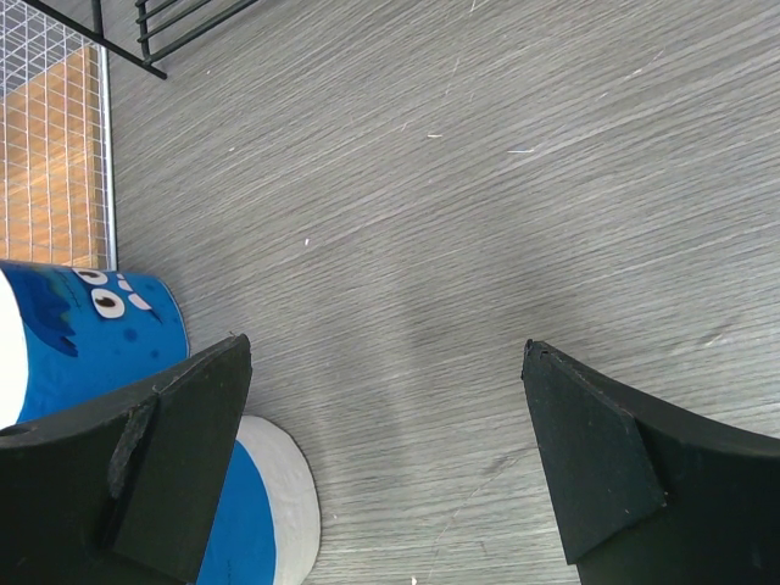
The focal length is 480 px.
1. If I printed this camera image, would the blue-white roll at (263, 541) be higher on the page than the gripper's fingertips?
No.
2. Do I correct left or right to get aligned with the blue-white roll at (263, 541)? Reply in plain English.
To bring the tool in line with the blue-white roll at (263, 541), nudge it left.
